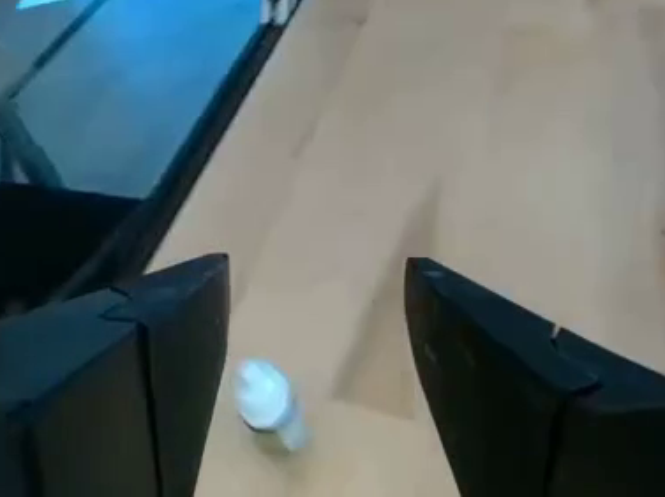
| the white cap depth | 6.8 in |
| width of the white cap | 0.7 in |
